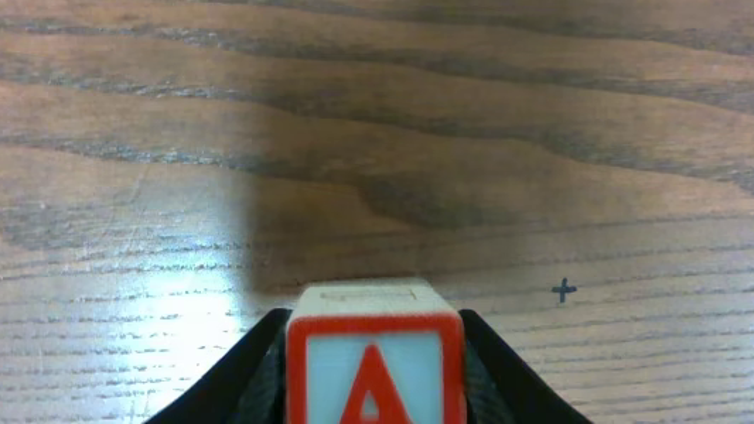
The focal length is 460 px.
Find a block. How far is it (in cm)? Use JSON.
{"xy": [375, 344], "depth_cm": 7.7}
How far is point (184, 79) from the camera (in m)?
0.100
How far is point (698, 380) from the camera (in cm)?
11.8
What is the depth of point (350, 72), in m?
0.102
